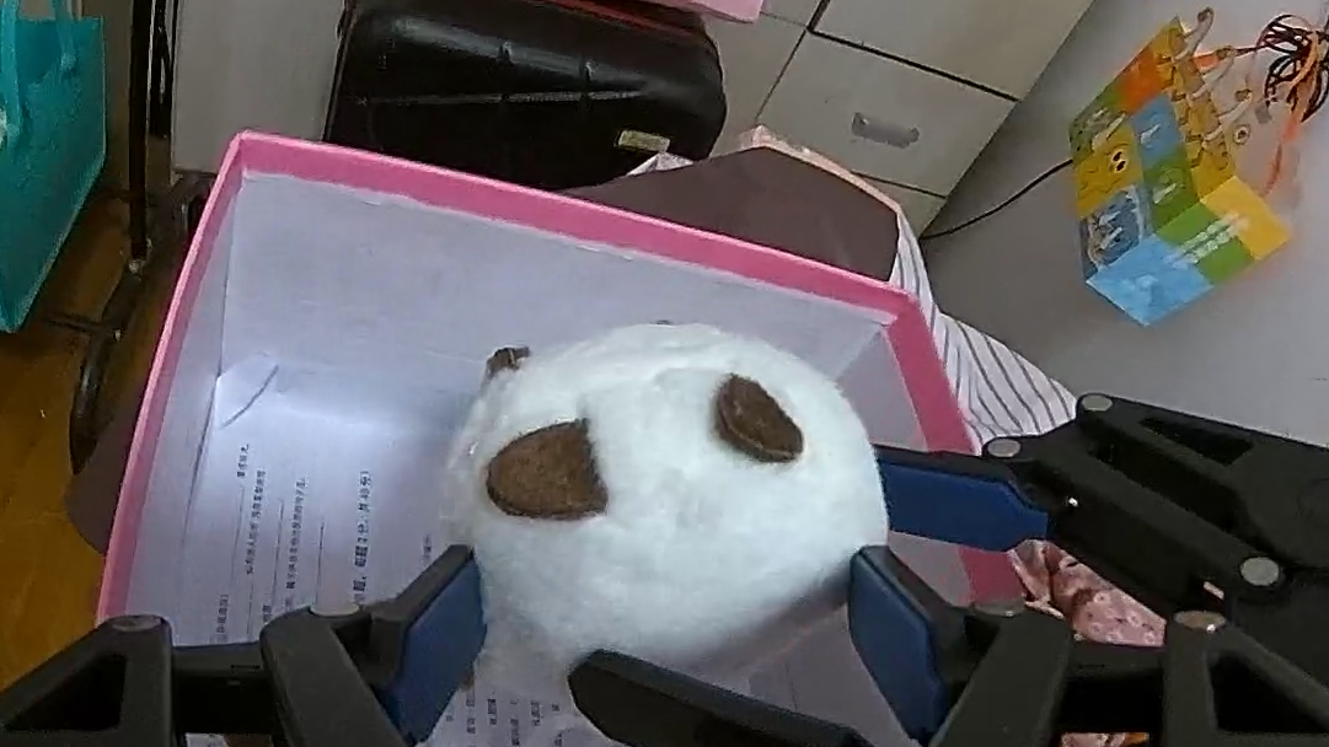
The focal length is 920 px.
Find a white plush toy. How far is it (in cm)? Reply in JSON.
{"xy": [663, 493], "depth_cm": 14.1}
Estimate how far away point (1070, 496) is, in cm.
16.2
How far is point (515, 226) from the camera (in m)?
0.24
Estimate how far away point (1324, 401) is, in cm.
67.4
